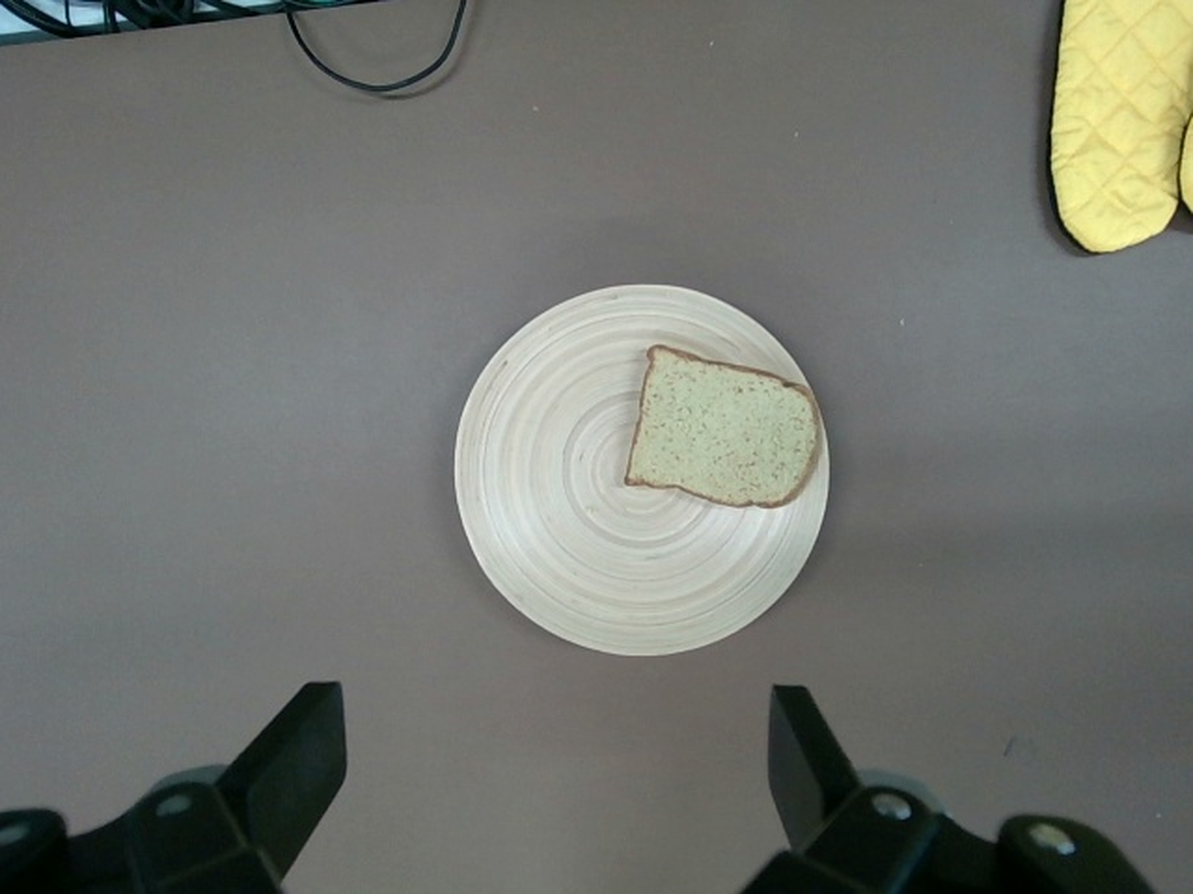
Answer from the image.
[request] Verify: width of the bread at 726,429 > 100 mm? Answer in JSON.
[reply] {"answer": true}
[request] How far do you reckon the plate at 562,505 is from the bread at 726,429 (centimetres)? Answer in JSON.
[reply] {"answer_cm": 15.1}
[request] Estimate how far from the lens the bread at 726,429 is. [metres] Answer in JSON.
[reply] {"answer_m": 0.569}
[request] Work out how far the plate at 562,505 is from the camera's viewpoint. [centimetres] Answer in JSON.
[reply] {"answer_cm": 60.9}
